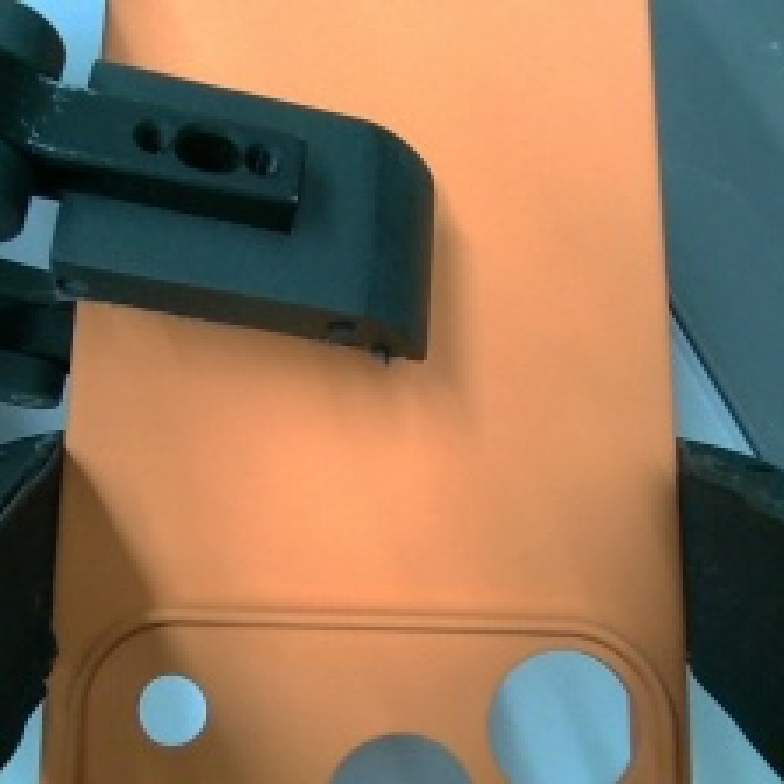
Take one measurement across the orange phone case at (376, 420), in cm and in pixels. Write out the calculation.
Real size ~ 6.5 cm
Edge pixels: (71, 420), (670, 420)
Size in pixels = 670 - 71 = 599 px
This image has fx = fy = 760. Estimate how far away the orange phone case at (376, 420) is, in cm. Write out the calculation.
Distance from the camera = focal length * real size / size in pixels = 760 * 6.5 / 599 = 8.2 cm
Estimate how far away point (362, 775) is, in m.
0.15
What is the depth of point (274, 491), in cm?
8.1
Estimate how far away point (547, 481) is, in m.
0.08
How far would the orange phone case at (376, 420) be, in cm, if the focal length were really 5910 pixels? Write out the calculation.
Distance from the camera = focal length * real size / size in pixels = 5910 * 6.5 / 599 = 64.1 cm
